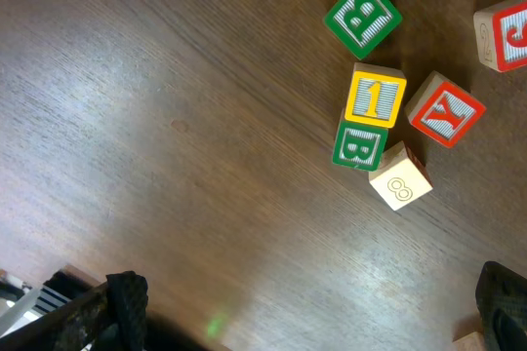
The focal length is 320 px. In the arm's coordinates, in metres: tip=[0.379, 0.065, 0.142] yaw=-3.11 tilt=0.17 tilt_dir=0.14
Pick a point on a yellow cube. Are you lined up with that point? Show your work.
Yellow cube: pixel (378, 82)
Spot straight below the gripper: (332, 143)
Error right in the picture ≈ 0.023 m
Error up in the picture ≈ 0.039 m
Picture right, in the arm's axes = (cos(yaw), sin(yaw)) = (cos(-3.11), sin(-3.11)) = (-1.000, -0.032)
Picture up, in the arm's axes = (-sin(yaw), cos(yaw)) = (0.032, -1.000)
Move = error right × picture right + error up × picture up = 0.023 × (-1.000, -0.032) + 0.039 × (0.032, -1.000) = (-0.022, -0.040) m
Target = tip + move = (0.379, 0.065) + (-0.022, -0.040) = (0.357, 0.025) m
Length of the move = √((-0.022)² + (-0.040)²) = 0.046 m
Lined up (within 0.02 m)? 0.046 ≥ 0.02, so no
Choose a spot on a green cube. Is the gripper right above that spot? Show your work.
Green cube: pixel (361, 137)
Spot straight below the gripper: (332, 143)
Error right in the picture ≈ 0.017 m
Error up in the picture ≈ 0.005 m
Picture right, in the arm's axes = (cos(yaw), sin(yaw)) = (cos(-3.11), sin(-3.11)) = (-1.000, -0.032)
Picture up, in the arm's axes = (-sin(yaw), cos(yaw)) = (0.032, -1.000)
Move = error right × picture right + error up × picture up = 0.017 × (-1.000, -0.032) + 0.005 × (0.032, -1.000) = (-0.017, -0.006) m
Target = tip + move = (0.379, 0.065) + (-0.017, -0.006) = (0.362, 0.059) m
Length of the move = √((-0.017)² + (-0.006)²) = 0.018 m
Lined up (within 0.02 m)? 0.018 < 0.02, so yes
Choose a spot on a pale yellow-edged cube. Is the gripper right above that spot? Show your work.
Pale yellow-edged cube: pixel (400, 178)
Spot straight below the gripper: (332, 143)
Error right in the picture ≈ 0.045 m
Error up in the picture ≈ -0.021 m
Picture right, in the arm's axes = (cos(yaw), sin(yaw)) = (cos(-3.11), sin(-3.11)) = (-1.000, -0.032)
Picture up, in the arm's axes = (-sin(yaw), cos(yaw)) = (0.032, -1.000)
Move = error right × picture right + error up × picture up = 0.045 × (-1.000, -0.032) + (-0.021) × (0.032, -1.000) = (-0.046, 0.020) m
Target = tip + move = (0.379, 0.065) + (-0.046, 0.020) = (0.333, 0.085) m
Length of the move = √((-0.046)² + 0.020²) = 0.050 m
Lined up (within 0.02 m)? 0.050 ≥ 0.02, so no
